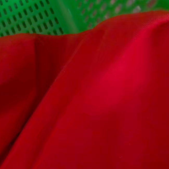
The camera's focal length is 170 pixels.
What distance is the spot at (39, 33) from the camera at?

18.5 cm

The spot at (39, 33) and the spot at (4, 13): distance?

4.5 cm

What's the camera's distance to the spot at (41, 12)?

19.1 cm

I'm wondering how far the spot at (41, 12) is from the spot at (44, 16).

0.5 cm

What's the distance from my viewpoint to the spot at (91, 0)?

17.4 cm

